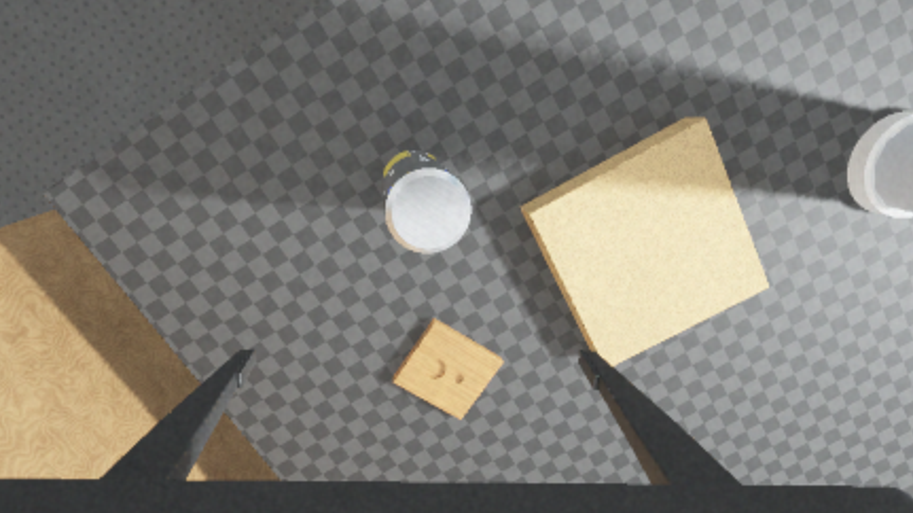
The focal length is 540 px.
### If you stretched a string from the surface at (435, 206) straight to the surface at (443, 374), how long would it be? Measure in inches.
8.7 inches.

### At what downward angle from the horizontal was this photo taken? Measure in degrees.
72°.

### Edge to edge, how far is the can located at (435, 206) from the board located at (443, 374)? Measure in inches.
3.9 inches.

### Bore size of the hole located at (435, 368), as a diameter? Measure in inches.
0.8 inches.

